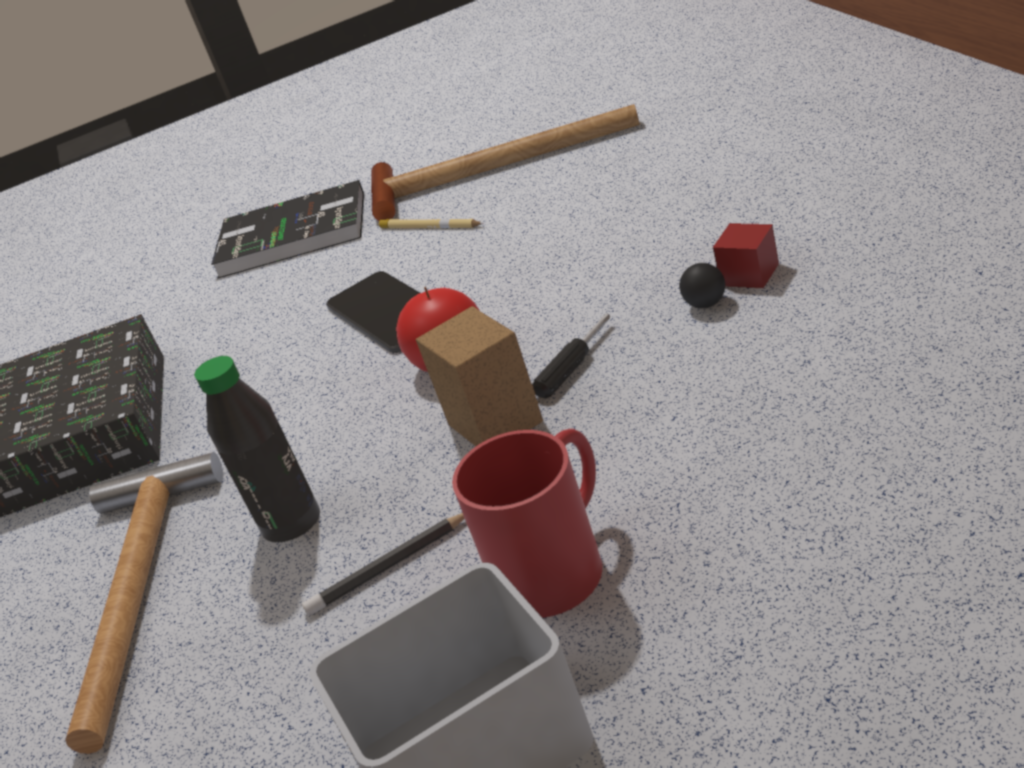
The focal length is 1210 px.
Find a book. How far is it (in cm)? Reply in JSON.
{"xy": [289, 229], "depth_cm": 137.3}
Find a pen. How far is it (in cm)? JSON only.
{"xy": [429, 223], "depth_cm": 131.4}
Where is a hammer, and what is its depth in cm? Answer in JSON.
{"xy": [491, 158], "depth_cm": 138.3}
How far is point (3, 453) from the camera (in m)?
1.06
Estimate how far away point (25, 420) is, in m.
1.10
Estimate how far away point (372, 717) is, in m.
0.74
